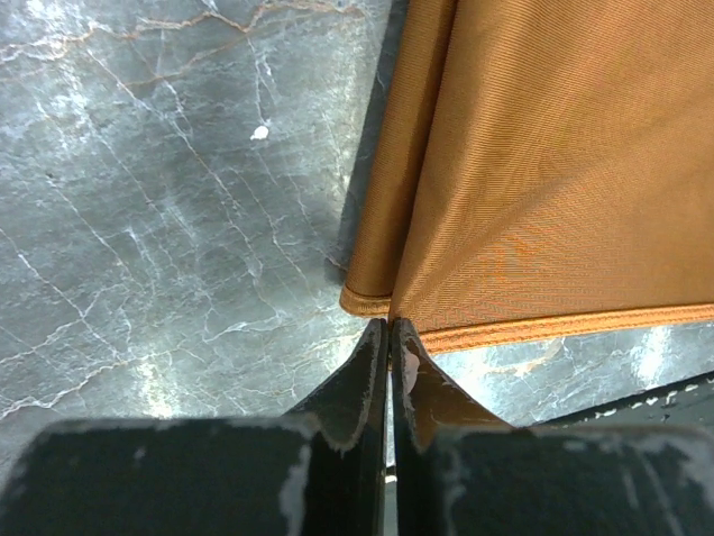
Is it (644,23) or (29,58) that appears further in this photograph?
(644,23)

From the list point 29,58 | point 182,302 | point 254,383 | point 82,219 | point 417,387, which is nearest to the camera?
point 417,387

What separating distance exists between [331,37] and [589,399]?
22.9 cm

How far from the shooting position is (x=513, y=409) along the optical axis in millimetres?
239

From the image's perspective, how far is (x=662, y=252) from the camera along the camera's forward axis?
20.9cm

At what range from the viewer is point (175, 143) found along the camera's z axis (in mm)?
131

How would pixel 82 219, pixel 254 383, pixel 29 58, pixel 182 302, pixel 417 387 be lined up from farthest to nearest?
pixel 254 383 → pixel 182 302 → pixel 82 219 → pixel 29 58 → pixel 417 387

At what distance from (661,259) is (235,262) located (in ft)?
0.611

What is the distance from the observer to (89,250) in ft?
0.453

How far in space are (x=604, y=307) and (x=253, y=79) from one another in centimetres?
17.4

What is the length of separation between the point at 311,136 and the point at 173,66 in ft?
0.126

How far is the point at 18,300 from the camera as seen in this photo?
0.139m

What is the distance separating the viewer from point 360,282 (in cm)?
16.1

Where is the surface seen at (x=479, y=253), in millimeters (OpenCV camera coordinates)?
(44, -5, 170)

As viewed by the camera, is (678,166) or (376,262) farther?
(678,166)

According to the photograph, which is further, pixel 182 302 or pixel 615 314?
pixel 615 314

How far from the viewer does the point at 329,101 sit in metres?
0.137

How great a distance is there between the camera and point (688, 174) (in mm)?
194

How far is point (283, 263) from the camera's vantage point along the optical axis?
0.158 metres

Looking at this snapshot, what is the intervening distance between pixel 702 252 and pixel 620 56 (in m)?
0.119

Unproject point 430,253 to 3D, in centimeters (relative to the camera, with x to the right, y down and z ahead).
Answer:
(2.3, -0.5, 15.1)

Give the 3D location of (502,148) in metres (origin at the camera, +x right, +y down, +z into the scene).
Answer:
(0.047, -0.038, 0.152)

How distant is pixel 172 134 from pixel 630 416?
289 millimetres
